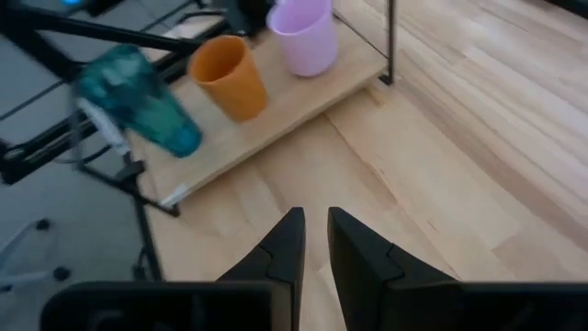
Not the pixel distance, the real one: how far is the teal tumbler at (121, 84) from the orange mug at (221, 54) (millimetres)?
153 mm or so.
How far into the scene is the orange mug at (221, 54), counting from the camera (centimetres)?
The camera is 44.0 cm from the orange mug at (221, 54).
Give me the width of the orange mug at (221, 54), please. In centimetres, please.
7.8 cm or so.
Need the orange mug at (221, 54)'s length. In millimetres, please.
123 mm.
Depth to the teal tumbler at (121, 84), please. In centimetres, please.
Roughly 34.2 cm from the viewpoint.
